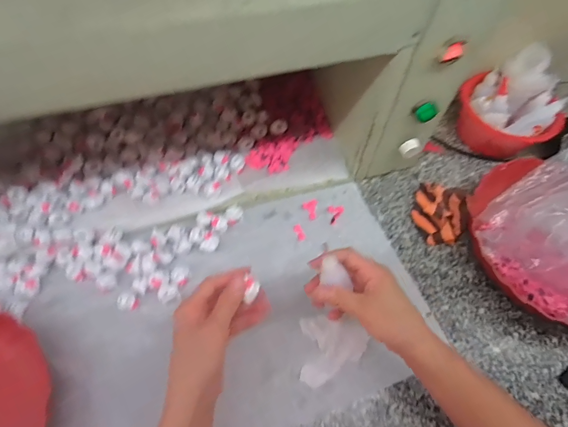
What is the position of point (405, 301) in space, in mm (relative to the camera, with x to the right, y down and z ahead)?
(122, 88, 345)

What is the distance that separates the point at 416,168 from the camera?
568 mm

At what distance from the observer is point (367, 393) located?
1.313 feet

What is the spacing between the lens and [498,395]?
334mm

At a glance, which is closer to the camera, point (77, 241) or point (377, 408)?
point (377, 408)

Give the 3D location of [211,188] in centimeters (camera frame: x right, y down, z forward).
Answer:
(-10.3, -3.5, 49.1)

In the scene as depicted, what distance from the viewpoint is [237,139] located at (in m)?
0.549

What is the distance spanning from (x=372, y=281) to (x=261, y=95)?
37.9cm

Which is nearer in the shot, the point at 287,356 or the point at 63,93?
the point at 63,93

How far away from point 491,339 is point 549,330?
8.1 cm

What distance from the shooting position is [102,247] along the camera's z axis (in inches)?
18.03

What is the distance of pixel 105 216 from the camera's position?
47.8 cm

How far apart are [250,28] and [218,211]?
26.9 cm

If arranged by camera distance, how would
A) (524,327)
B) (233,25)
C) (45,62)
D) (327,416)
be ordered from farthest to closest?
(524,327) → (327,416) → (233,25) → (45,62)

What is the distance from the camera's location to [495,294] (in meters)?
0.463

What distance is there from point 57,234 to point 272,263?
0.287 metres

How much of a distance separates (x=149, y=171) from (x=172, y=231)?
10.1cm

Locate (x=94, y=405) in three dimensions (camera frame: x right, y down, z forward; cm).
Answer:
(-21.5, 21.7, 39.1)

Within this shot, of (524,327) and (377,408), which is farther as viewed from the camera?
(524,327)

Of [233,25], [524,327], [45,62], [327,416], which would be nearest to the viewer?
[45,62]

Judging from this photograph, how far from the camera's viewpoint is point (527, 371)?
41.9 cm

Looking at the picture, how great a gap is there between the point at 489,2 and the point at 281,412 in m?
0.476

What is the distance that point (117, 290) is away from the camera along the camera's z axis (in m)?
0.444
